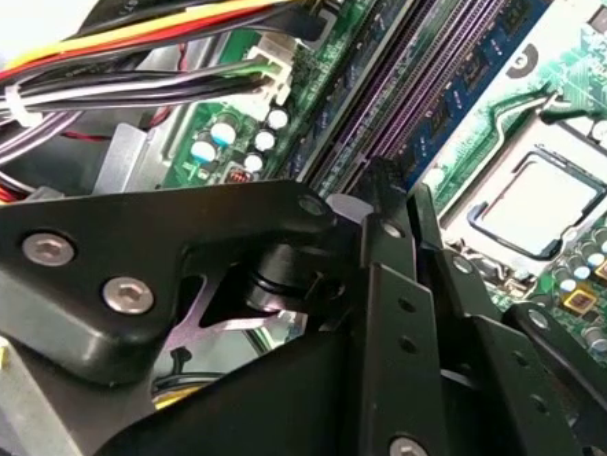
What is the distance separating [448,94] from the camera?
0.535 ft

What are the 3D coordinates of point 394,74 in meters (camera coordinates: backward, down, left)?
(-0.165, -0.047, -0.028)

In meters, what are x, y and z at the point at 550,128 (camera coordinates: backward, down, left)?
(-0.171, -0.032, -0.080)

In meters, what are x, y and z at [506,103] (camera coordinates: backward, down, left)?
(-0.172, -0.040, -0.066)

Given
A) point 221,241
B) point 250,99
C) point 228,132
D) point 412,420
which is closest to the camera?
point 412,420

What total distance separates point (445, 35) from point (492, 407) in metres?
0.11

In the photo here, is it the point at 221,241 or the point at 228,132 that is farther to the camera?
the point at 228,132

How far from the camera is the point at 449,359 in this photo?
104 mm

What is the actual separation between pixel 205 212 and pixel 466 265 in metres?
0.07

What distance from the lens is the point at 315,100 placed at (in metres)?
0.17

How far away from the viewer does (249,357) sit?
0.26 metres

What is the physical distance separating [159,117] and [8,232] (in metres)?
0.12

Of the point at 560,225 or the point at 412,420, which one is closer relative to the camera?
the point at 412,420

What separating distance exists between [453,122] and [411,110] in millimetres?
20

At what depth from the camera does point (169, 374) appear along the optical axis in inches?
10.61

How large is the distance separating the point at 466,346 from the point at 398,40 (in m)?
0.10

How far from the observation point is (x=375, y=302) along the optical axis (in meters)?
0.09

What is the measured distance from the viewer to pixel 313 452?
0.07 m

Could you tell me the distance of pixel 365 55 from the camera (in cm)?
15.7

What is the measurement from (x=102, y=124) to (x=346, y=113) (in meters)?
0.09

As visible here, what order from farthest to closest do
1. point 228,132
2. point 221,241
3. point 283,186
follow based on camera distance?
point 228,132 → point 283,186 → point 221,241

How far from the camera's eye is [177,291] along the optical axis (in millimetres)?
82
